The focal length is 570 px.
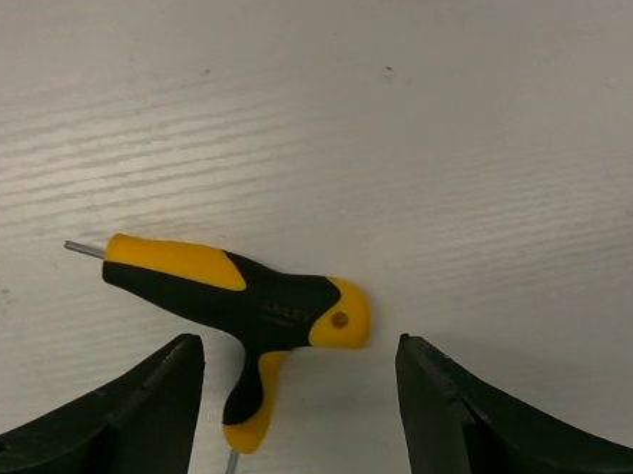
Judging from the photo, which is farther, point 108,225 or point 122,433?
point 108,225

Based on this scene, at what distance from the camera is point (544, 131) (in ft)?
0.554

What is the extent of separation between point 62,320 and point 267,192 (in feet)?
0.238

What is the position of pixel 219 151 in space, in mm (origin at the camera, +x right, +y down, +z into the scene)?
(-29, -25, 167)

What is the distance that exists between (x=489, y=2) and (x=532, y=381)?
11.2cm

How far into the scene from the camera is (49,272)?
16.6 centimetres

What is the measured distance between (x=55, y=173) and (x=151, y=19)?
0.176ft

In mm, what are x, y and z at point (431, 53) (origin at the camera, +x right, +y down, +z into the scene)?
(33, -53, 169)

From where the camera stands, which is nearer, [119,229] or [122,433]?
[122,433]

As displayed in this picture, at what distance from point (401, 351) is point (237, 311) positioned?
0.046 meters

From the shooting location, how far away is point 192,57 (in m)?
0.167

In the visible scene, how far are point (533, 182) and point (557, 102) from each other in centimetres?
2.4

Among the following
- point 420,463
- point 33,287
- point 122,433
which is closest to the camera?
point 122,433

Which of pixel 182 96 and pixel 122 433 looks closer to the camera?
pixel 122 433

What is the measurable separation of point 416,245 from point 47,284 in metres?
0.110

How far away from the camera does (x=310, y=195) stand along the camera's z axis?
167 millimetres

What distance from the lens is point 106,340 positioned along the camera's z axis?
0.166 metres

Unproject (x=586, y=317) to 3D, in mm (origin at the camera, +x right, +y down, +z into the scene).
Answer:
(80, 24, 169)

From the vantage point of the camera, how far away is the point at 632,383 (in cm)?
16.9

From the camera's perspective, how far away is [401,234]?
0.168m

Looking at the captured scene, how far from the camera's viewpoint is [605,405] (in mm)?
168

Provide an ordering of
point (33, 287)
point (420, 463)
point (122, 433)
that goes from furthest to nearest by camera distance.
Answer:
point (33, 287)
point (420, 463)
point (122, 433)

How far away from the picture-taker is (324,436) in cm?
16.7
